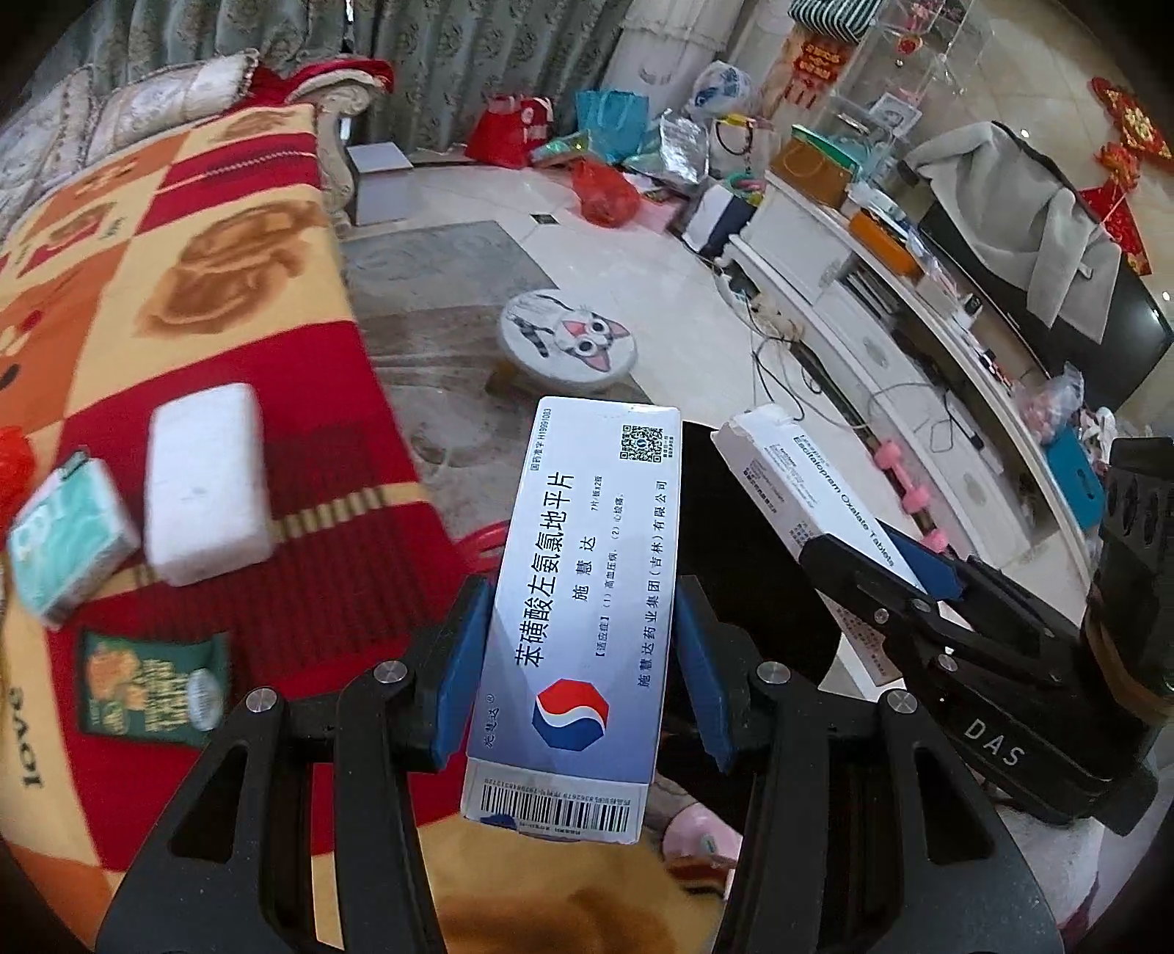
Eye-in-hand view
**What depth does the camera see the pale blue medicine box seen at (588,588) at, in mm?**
roughly 113 mm

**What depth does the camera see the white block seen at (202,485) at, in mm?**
roughly 139 mm

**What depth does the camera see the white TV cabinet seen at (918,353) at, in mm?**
roughly 1138 mm

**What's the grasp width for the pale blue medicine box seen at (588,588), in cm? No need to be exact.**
roughly 4 cm

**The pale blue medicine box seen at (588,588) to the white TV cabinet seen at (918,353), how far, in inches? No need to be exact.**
roughly 62 in

